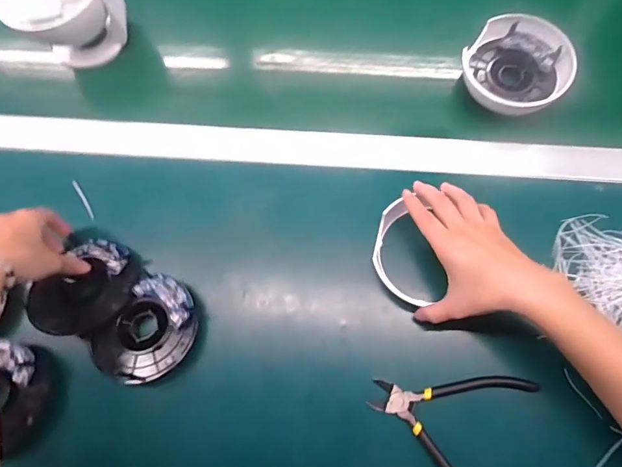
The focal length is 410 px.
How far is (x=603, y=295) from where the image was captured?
1.239 ft

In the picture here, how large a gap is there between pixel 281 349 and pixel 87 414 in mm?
189

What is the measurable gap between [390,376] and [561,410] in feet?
0.529

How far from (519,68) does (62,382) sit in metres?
0.583

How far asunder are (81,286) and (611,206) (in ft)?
1.809

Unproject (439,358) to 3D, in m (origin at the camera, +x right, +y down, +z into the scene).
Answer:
(0.131, 0.128, 0.408)

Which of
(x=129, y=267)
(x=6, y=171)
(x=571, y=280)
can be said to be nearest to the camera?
(x=571, y=280)

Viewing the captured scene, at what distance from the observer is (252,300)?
438 mm

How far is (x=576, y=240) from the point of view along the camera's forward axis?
401 millimetres

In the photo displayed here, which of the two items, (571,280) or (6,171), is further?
(6,171)

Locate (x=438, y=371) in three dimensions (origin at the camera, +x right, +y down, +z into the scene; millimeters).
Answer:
(129, 139, 405)

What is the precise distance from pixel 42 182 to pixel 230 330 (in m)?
0.277

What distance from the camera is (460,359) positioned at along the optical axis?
0.403 meters

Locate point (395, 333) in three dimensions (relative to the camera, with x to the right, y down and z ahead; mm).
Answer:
(87, 104, 420)

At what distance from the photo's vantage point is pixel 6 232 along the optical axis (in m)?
0.373

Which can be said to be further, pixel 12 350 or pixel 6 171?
pixel 6 171

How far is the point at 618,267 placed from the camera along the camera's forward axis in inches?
15.12

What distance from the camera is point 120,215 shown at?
19.12 inches

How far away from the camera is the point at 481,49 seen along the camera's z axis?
0.473 meters

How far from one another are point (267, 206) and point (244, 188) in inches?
1.31

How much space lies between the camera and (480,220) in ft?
1.209

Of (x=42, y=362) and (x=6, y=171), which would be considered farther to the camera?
(x=6, y=171)

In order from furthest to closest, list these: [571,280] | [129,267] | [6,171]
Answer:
[6,171] → [129,267] → [571,280]
